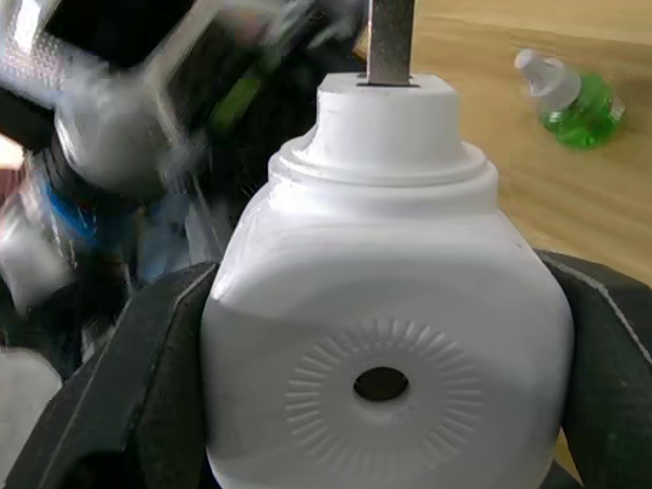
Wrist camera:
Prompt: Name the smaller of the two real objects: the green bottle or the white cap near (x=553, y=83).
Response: white cap

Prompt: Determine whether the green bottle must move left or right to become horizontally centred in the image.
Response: left

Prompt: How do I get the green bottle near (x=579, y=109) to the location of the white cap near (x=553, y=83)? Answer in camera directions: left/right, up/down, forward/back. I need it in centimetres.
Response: 2.1 to the left, then 1.3 up, then 1.2 back

